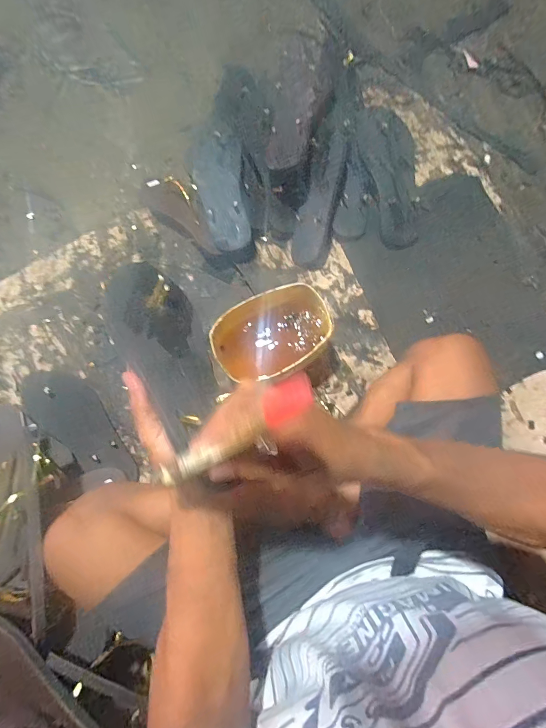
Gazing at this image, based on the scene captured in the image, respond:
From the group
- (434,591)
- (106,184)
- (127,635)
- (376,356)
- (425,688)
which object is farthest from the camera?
(106,184)

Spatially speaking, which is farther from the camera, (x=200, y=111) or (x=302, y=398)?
(x=200, y=111)

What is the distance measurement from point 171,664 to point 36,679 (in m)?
0.23

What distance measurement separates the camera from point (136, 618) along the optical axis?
473mm

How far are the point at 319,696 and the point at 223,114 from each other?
33.66 inches

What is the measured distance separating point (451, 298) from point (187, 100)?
0.72 metres

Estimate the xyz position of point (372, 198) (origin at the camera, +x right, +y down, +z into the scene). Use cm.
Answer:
(18.9, -31.6, 65.9)

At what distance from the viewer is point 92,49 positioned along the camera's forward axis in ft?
2.74

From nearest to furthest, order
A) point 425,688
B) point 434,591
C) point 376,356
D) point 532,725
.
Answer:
point 532,725 → point 425,688 → point 434,591 → point 376,356

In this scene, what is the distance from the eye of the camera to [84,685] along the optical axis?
417 millimetres

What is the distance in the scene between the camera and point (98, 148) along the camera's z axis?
775 millimetres

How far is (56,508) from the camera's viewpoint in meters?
0.55

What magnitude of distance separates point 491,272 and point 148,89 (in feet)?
2.79

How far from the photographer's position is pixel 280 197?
66.0cm

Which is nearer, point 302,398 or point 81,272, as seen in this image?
point 302,398

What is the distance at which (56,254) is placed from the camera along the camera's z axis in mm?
714

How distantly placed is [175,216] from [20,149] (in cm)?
41.9

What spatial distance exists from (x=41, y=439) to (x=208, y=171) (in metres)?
0.56

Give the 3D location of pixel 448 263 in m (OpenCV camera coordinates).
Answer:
(0.329, -0.188, 0.648)

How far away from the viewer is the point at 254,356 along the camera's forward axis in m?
0.61

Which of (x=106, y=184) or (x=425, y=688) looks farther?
(x=106, y=184)

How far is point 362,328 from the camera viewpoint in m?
0.66

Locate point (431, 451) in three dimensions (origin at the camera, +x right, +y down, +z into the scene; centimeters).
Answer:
(13.6, 7.5, 29.7)
